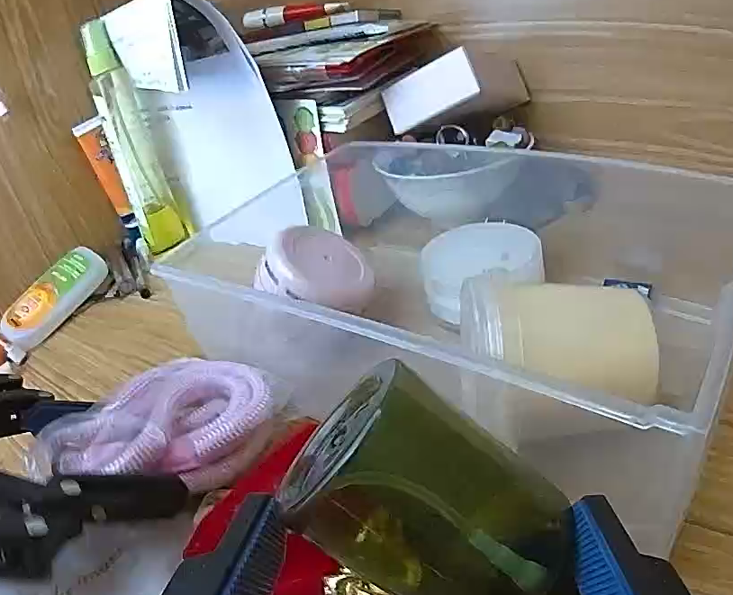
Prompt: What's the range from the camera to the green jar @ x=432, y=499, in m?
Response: 0.091 m.

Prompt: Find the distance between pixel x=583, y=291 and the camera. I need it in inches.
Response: 7.3 in.

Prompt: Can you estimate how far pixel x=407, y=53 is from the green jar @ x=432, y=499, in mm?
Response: 356 mm.

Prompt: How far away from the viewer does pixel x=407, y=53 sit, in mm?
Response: 376 mm.

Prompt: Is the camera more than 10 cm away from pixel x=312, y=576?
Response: Yep.

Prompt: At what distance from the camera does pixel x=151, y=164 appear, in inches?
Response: 16.8 in.

